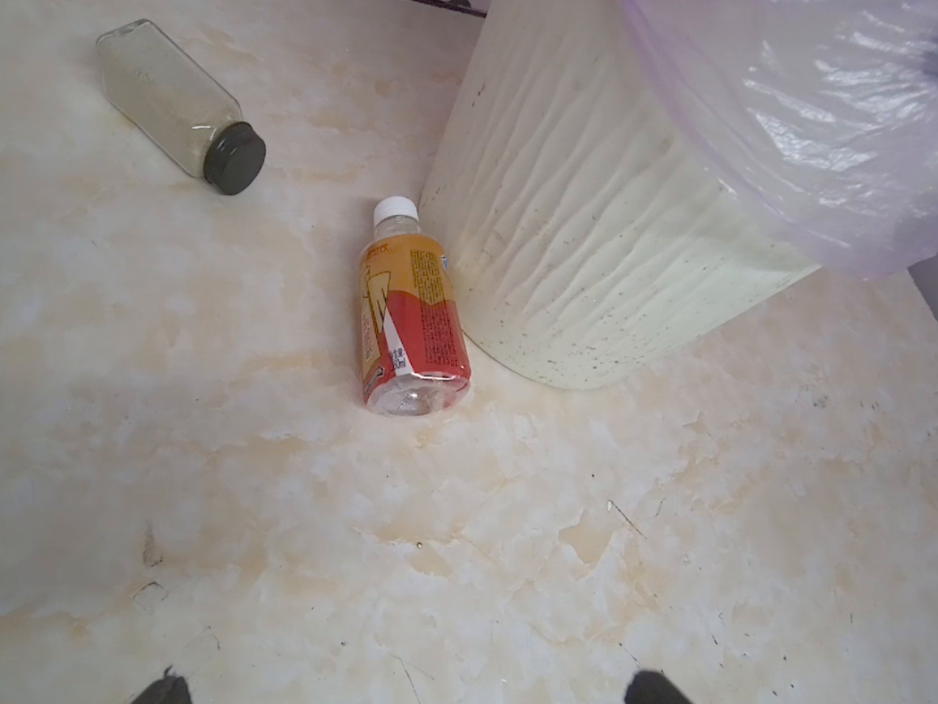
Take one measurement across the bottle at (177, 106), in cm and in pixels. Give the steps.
True size ≈ 5.2 cm
Endpoints: (149, 137), (208, 74)
Size in the image = √((208 - 149)² + (137 - 74)²) = 86 px
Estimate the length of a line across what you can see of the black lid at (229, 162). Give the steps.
True size ≈ 4.1 cm
Endpoints: (209, 183), (257, 135)
Size in the image = √((257 - 209)² + (183 - 135)²) = 68 px
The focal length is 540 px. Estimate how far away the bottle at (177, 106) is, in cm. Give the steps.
Depth = focal length · true size / size in the image = 540 · 5.2 / 86 = 32.7 cm
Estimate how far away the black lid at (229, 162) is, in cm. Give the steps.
Depth = focal length · true size / size in the image = 540 · 4.1 / 68 = 32.6 cm
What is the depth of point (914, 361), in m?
0.547
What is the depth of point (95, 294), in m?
0.306
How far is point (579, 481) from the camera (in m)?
0.364
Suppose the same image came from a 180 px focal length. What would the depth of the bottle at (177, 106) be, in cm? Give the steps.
Depth = focal length · true size / size in the image = 180 · 5.2 / 86 = 10.9 cm
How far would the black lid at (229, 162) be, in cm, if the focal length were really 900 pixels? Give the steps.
Depth = focal length · true size / size in the image = 900 · 4.1 / 68 = 54.3 cm
